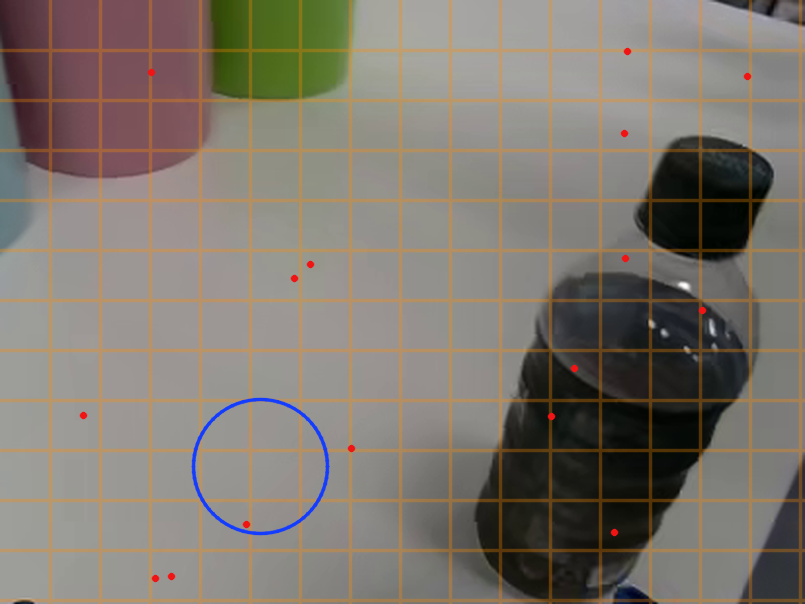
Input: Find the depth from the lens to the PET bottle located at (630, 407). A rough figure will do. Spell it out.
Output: Twenty-four centimetres.
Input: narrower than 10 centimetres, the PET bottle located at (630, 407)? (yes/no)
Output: Yes.
